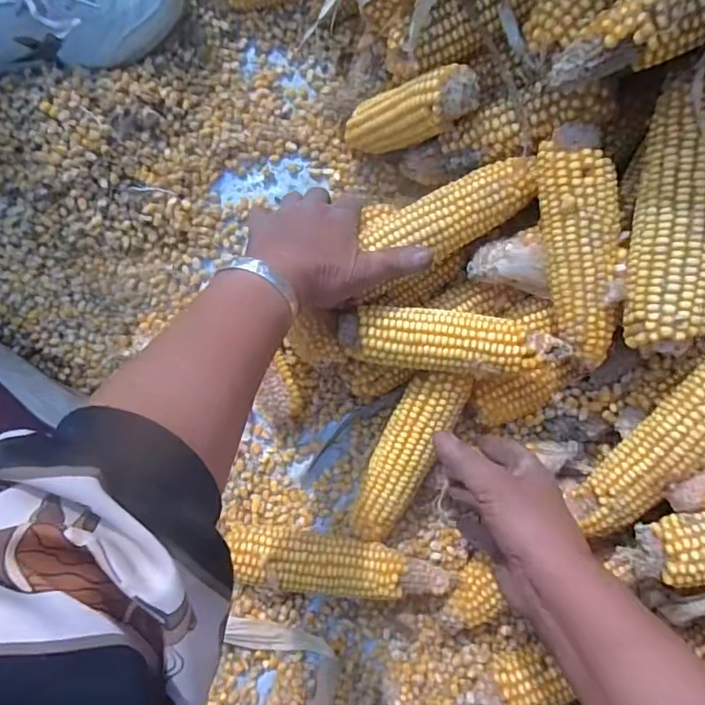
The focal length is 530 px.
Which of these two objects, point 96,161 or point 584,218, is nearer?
point 584,218

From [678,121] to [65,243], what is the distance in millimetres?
489

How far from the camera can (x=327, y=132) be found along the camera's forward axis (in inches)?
19.70

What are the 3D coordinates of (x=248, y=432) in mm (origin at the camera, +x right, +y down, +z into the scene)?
(-98, 76, 501)

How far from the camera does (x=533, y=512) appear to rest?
0.323m

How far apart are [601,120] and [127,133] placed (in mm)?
398

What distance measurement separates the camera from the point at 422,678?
459mm

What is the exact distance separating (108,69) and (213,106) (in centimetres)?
9.6

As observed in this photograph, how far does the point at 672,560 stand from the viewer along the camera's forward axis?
1.118 feet

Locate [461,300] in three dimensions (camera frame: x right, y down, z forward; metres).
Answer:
(0.092, -0.044, 0.448)

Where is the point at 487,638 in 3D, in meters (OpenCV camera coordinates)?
(0.118, 0.249, 0.462)

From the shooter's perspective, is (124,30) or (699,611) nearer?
(699,611)

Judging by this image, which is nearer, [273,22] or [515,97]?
[515,97]

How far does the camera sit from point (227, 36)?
1.691 ft

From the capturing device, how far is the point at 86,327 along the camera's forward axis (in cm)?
49.0

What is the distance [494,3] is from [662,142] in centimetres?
14.8

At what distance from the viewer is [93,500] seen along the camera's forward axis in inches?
6.84

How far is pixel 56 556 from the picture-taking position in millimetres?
168

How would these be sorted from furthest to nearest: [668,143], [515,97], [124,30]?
[124,30]
[515,97]
[668,143]

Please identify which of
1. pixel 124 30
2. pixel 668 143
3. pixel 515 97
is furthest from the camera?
pixel 124 30

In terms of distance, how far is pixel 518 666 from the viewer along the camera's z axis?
0.432 meters

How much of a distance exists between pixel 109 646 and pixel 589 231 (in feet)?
1.147

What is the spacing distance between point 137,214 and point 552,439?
16.77 inches
